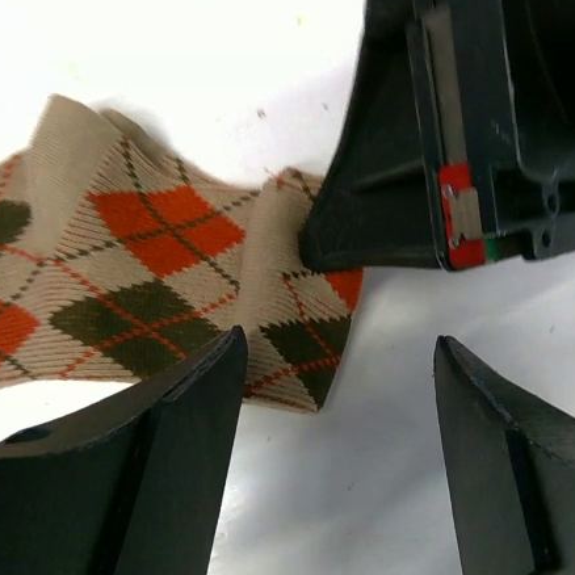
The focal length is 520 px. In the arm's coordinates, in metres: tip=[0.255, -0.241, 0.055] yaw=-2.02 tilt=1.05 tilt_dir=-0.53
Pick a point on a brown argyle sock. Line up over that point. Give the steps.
Brown argyle sock: at (97, 257)
Where the gripper would land: (331, 349)
Error right in the image ≈ -0.081 m
Error up in the image ≈ 0.031 m
Image right, in the arm's axes = (cos(yaw), sin(yaw)) = (cos(-2.02), sin(-2.02)) = (-0.434, -0.901)
Image up, in the arm's axes = (-sin(yaw), cos(yaw)) = (0.901, -0.434)
Move = error right × image right + error up × image up = -0.081 × (-0.434, -0.901) + 0.031 × (0.901, -0.434) = (0.063, 0.060) m
Target = tip + move = (0.255, -0.241) + (0.063, 0.060) = (0.318, -0.181) m
Length of the move = √(0.063² + 0.060²) = 0.087 m
Lined up already (within 0.02 m)? 0.087 ≥ 0.02, so no
